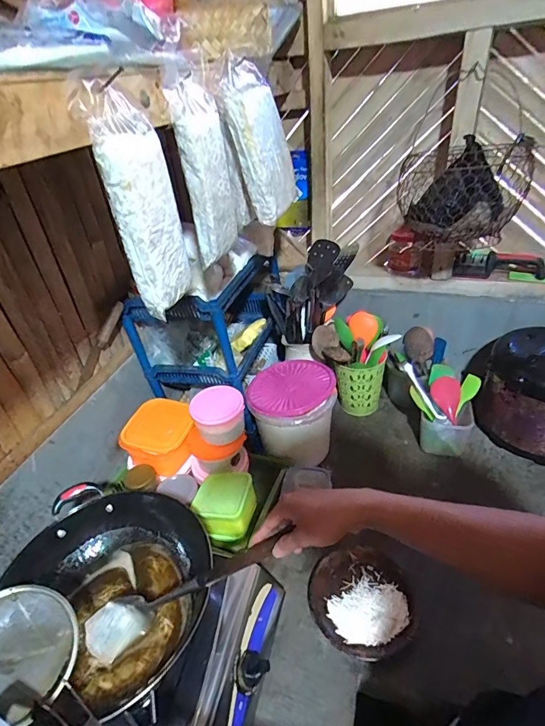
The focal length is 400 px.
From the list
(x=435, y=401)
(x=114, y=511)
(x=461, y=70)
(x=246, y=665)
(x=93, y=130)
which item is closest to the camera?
(x=93, y=130)

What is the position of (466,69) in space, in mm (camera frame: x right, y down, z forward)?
(372, -563, 764)

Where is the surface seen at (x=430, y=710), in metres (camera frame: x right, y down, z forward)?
(0.245, 0.539, 0.618)

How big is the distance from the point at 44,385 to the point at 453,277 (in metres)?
0.98

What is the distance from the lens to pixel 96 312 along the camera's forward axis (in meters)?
0.84

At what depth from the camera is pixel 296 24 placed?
0.87 meters

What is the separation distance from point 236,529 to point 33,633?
1.142ft

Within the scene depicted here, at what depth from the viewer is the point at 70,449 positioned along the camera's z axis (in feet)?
2.66

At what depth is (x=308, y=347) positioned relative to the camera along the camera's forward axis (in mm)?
1045

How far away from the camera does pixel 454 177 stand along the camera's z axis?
0.69m

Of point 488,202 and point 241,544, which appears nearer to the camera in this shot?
point 488,202

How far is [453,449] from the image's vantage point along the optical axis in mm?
948

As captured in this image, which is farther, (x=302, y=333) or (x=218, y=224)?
(x=302, y=333)

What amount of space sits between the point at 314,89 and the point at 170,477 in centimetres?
92.5

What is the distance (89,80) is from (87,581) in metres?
0.70

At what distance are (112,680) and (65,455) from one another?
0.42 m

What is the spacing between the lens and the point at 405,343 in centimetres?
113.9

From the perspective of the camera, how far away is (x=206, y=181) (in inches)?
22.41

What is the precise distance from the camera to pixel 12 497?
0.70 meters

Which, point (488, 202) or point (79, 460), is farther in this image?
point (79, 460)

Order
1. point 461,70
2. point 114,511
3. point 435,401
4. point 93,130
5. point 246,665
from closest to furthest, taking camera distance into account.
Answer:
point 93,130, point 246,665, point 114,511, point 461,70, point 435,401

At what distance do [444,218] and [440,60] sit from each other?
0.35m

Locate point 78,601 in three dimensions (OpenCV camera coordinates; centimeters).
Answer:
(-30.5, 37.6, 62.8)
